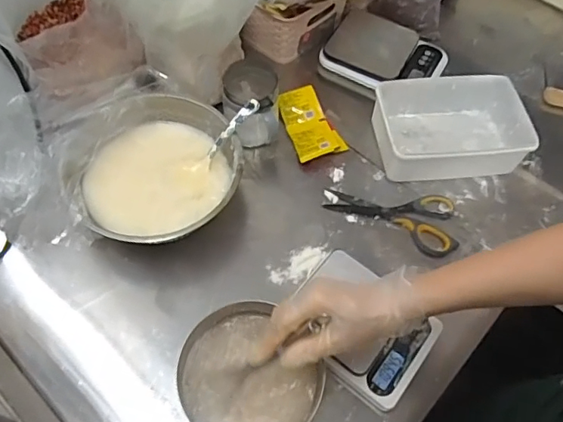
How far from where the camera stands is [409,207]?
28.96 inches

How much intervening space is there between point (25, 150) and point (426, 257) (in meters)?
0.551

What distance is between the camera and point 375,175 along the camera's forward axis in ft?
2.524

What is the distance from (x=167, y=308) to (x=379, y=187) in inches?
14.02

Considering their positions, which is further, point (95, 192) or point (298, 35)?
point (298, 35)

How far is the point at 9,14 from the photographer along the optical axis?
67.4cm

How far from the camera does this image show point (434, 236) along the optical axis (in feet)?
2.343

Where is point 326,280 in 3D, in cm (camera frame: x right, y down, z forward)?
(4.5, 6.8, 49.1)

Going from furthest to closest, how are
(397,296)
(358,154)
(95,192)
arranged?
(358,154) → (95,192) → (397,296)

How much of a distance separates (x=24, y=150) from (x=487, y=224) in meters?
0.644

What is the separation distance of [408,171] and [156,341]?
0.440m

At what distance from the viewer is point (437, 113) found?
83.2cm

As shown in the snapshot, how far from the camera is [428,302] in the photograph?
0.466 metres

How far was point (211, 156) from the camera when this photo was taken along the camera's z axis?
0.709 meters

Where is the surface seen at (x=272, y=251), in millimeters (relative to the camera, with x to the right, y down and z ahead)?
(-13, 56, 696)

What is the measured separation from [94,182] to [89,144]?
0.053 metres

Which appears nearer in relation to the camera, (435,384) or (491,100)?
(435,384)

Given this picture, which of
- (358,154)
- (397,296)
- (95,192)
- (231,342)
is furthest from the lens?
(358,154)

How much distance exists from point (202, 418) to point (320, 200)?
342 millimetres

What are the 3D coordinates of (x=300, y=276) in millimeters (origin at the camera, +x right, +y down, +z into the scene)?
(26, 89, 678)

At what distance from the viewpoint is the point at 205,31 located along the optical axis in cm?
74.8

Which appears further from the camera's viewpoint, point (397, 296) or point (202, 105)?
point (202, 105)

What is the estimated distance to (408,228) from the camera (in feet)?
2.368
